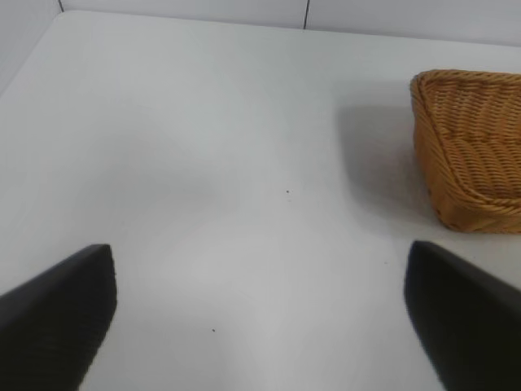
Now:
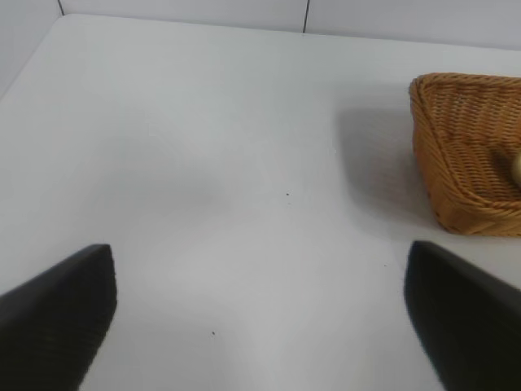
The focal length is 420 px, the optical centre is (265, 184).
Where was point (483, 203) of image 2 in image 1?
[484, 200]
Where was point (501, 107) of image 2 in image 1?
[502, 104]
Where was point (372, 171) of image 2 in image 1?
[373, 168]
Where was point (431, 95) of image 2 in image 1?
[432, 92]
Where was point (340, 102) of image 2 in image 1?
[341, 99]
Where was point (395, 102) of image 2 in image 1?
[396, 99]
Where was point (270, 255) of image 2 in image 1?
[270, 253]
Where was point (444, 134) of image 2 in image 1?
[446, 131]
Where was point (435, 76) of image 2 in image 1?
[437, 72]
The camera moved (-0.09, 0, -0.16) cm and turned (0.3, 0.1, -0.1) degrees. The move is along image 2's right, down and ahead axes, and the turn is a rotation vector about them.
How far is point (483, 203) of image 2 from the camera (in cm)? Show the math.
Match in image 1: (484, 200)
Lens distortion: small
With the camera's turn undone = (484, 200) rotated by (-0.3, -0.1, 0.1) degrees = (483, 203)
Parallax in x = 483 - 483 = 0 px, too small to triangulate
Depth by eye ≈ 36.7 cm
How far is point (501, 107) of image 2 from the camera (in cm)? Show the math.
Match in image 1: (502, 104)
Lens distortion: small
With the camera's turn undone = (502, 104) rotated by (-0.3, -0.1, 0.1) degrees = (501, 107)
Parallax in x = 501 - 501 = 0 px, too small to triangulate
Depth by eye ≈ 50.9 cm
